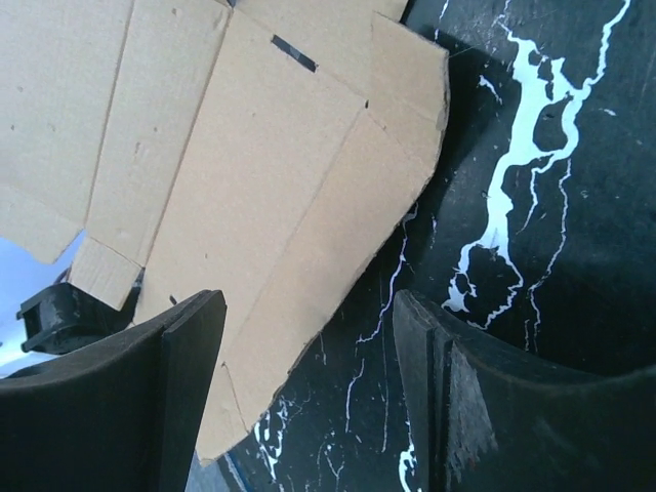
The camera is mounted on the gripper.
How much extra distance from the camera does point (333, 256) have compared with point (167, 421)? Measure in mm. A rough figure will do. 79 millimeters
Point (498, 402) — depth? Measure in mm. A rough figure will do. 68 millimeters
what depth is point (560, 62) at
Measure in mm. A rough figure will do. 107 millimeters
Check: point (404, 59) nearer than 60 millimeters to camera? no
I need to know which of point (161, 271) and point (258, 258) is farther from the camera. point (161, 271)
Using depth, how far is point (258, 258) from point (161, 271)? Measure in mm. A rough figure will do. 92 millimeters
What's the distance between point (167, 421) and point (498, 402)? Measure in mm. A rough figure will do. 76 millimeters
